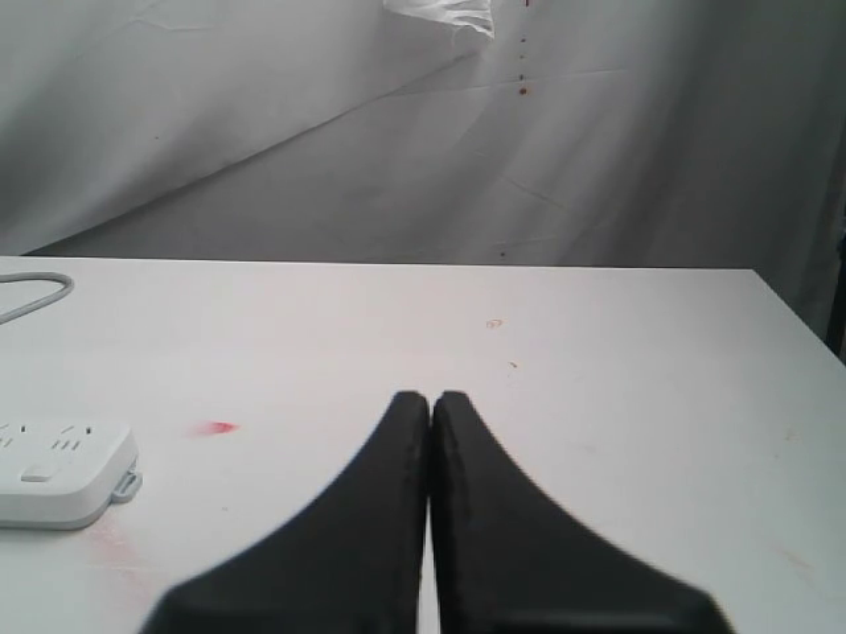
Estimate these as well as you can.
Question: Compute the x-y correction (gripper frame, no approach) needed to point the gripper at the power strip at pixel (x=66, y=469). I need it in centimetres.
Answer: 20.2 cm to the left; 15.3 cm down

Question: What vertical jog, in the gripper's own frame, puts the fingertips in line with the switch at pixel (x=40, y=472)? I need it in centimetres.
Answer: 15.4 cm down

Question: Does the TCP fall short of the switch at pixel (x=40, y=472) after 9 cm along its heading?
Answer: Yes

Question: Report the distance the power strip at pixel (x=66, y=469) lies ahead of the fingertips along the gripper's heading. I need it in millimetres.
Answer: Approximately 218 mm

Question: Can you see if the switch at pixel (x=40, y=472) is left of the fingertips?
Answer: Yes

